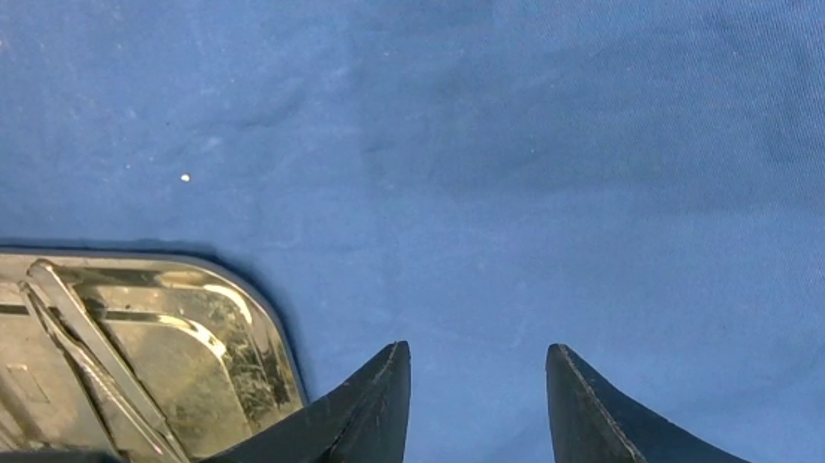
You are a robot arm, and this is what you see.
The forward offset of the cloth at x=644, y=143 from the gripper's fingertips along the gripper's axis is 6.1 cm.
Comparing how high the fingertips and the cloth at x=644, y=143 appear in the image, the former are lower.
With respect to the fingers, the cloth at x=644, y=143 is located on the right.
